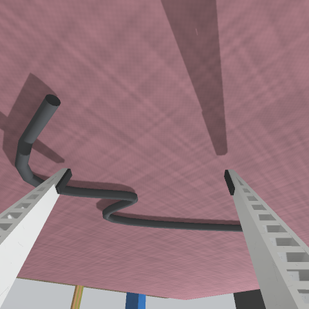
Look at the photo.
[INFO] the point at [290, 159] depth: 0.126 metres
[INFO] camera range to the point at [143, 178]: 0.142 metres
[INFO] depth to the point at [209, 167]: 0.133 metres
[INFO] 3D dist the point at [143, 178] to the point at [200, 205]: 0.059 metres
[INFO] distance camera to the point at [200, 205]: 0.171 metres
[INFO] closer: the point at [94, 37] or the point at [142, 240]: The point at [94, 37]
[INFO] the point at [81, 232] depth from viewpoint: 0.213 metres
